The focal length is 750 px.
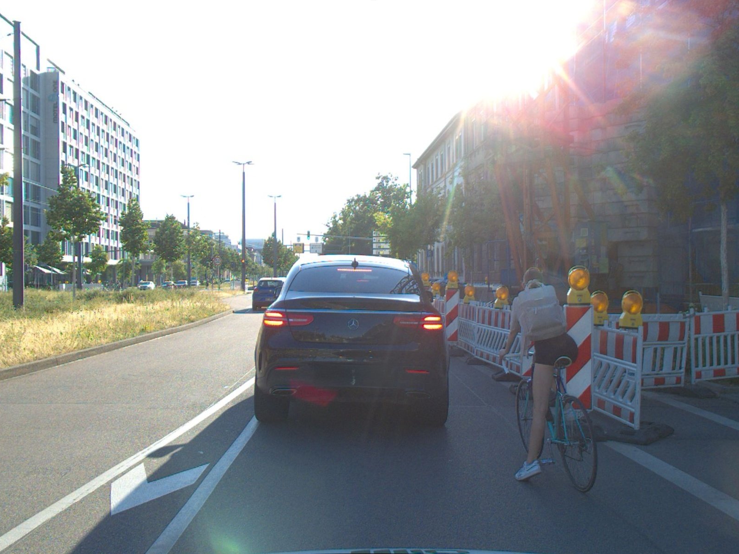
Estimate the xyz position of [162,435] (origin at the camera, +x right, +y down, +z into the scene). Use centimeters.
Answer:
(-200, 146, 722)

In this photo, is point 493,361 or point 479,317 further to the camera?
point 479,317

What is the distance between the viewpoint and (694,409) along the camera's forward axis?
908 cm

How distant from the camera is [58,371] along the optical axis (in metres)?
11.6

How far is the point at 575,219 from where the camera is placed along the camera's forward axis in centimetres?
1713

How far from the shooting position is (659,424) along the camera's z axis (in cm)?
757

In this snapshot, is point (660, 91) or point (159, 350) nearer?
point (660, 91)

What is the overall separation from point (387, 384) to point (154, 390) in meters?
4.17

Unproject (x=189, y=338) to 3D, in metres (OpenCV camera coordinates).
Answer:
(-4.38, 1.41, 18.12)

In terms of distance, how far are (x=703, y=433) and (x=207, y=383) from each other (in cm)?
632

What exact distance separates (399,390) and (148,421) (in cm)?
278

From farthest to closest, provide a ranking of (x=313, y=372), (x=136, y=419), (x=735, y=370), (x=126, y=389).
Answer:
1. (x=735, y=370)
2. (x=126, y=389)
3. (x=136, y=419)
4. (x=313, y=372)

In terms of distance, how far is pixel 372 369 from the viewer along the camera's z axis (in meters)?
6.94

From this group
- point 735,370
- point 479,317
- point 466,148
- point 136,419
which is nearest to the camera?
point 136,419

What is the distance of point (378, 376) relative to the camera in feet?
22.7

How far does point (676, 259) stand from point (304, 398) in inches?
516

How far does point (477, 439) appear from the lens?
720 centimetres

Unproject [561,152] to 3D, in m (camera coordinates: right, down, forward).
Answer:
(3.84, -2.37, 14.88)

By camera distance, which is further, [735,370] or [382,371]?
[735,370]

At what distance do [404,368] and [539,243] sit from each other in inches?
454

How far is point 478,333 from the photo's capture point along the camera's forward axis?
13703mm

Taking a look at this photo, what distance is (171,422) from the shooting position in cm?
778

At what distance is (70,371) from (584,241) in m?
9.79
